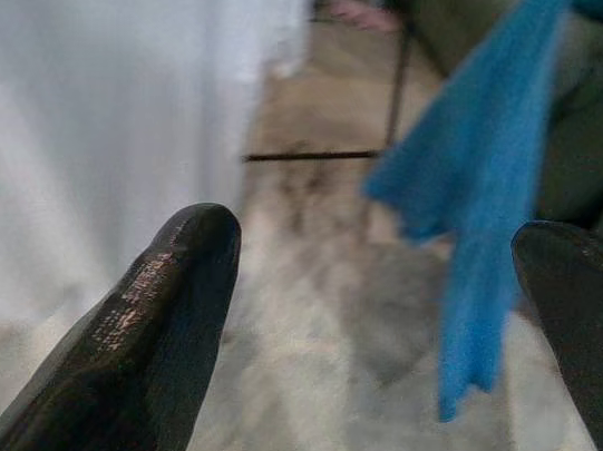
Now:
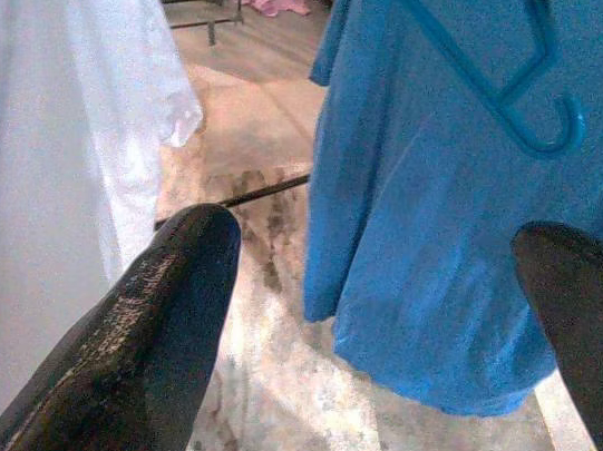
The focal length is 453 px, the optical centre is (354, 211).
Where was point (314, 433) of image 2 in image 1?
[299, 351]
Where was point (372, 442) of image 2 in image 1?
[347, 373]
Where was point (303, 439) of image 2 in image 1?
[288, 352]
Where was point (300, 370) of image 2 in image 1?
[301, 299]
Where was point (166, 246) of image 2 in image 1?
on the gripper
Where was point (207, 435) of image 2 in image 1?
hidden
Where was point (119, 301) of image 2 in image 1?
on the gripper
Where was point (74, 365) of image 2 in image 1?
on the gripper
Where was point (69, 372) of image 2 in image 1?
on the gripper
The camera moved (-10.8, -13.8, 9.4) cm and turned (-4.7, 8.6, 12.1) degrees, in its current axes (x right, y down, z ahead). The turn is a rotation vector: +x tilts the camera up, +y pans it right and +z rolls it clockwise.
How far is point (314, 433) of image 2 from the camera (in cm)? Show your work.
Same point in image 1: (299, 351)
Lens distortion: small
Without the rotation = (299, 351) rotated by (4.7, -8.6, -12.1) degrees = (258, 330)
Parallax in y = 330 - 433 = -103 px
Pixels from centre = 330 - 211 = 119 px
Depth = (focal length * move down - pixels from centre * move ahead) / parallax = (453 * (-13.8) - 119 * 9.4) / (-103) = (-6251.4 - 1118.6) / (-103) = -7370 / (-103) = 71.6 cm
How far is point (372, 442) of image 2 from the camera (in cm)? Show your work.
Same point in image 1: (347, 373)
Lens distortion: small
Without the rotation = (347, 373) rotated by (4.7, -8.6, -12.1) degrees = (310, 339)
Parallax in y = 339 - 442 = -103 px
Pixels from centre = 339 - 211 = 128 px
Depth = (focal length * move down - pixels from centre * move ahead) / parallax = (453 * (-13.8) - 128 * 9.4) / (-103) = (-6251.4 - 1203.2) / (-103) = -7454.6 / (-103) = 72.4 cm
